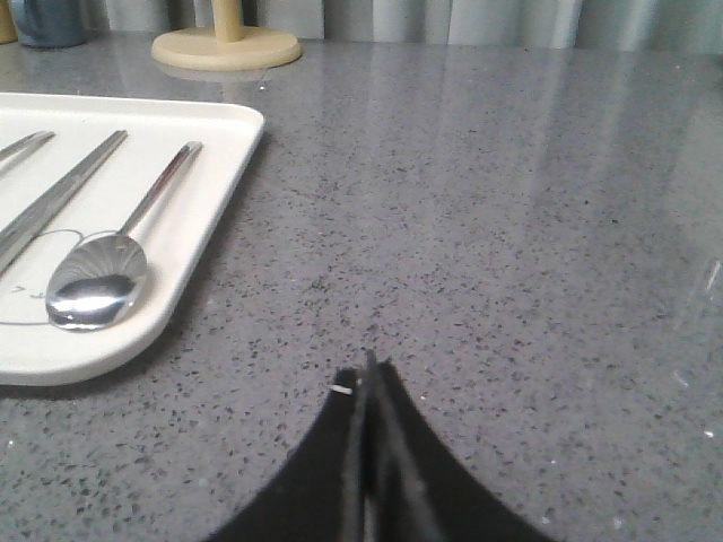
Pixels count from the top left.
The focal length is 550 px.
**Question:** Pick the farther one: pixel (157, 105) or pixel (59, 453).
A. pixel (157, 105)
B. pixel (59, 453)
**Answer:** A.

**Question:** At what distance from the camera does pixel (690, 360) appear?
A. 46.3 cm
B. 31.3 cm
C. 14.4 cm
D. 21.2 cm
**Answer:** D.

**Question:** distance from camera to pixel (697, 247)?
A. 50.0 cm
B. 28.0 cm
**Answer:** B.

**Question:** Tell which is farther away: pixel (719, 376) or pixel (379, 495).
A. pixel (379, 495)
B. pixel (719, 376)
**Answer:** B.

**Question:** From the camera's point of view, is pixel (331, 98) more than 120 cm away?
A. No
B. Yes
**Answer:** A.

